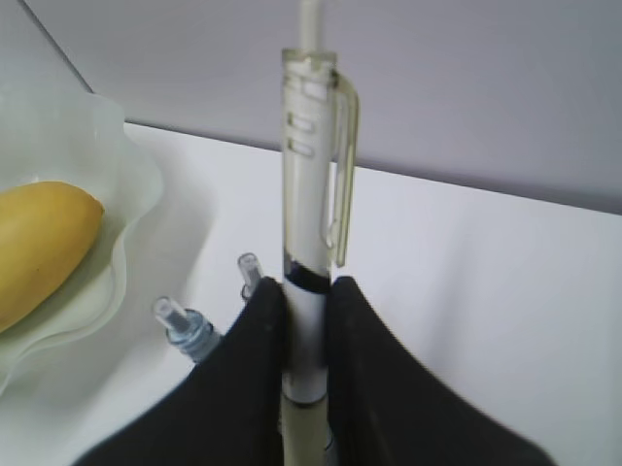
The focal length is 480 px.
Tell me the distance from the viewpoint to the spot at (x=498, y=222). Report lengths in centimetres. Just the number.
27.1

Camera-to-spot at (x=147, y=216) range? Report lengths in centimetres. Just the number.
30.7

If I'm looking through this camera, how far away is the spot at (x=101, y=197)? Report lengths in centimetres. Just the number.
31.5

